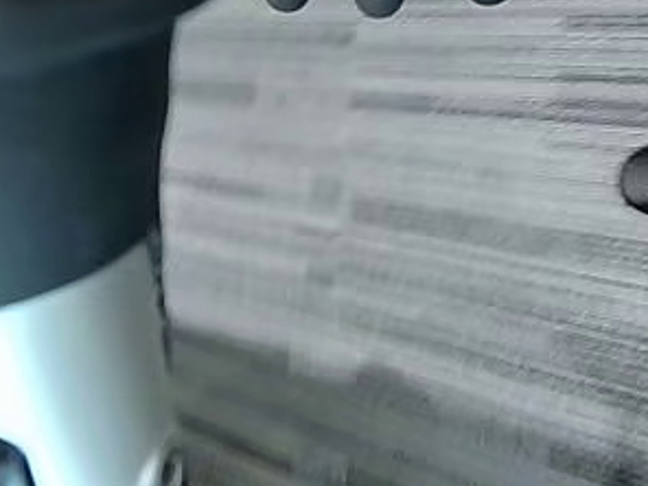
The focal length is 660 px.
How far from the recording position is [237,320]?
86.2 cm

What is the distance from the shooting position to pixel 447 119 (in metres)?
0.678

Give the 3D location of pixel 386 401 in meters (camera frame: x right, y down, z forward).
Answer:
(0.068, 0.169, 0.740)

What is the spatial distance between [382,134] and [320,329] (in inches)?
9.39

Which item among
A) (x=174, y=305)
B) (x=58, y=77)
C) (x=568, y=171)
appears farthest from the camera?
(x=174, y=305)

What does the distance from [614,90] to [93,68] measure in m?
0.609

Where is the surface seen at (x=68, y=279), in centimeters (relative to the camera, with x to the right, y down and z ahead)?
(-3.1, 0.4, 8.1)

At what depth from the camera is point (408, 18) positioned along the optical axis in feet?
2.284

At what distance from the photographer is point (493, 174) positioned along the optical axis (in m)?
0.654

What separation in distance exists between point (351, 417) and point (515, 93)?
39.8cm

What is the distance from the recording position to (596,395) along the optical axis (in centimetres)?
61.7

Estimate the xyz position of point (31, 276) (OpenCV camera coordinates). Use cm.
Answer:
(-3.4, 0.4, 7.9)

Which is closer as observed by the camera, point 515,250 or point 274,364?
point 515,250

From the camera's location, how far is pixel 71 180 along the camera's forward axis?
0.236 feet

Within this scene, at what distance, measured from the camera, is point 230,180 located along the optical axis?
0.860 m

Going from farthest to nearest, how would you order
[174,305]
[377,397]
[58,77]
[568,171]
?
1. [174,305]
2. [377,397]
3. [568,171]
4. [58,77]

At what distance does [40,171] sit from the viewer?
0.069 metres

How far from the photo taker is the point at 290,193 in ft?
2.634

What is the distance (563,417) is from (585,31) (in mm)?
360

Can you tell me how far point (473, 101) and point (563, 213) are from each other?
0.469ft

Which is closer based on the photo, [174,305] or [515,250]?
[515,250]

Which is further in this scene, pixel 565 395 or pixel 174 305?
pixel 174 305

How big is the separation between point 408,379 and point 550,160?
275mm
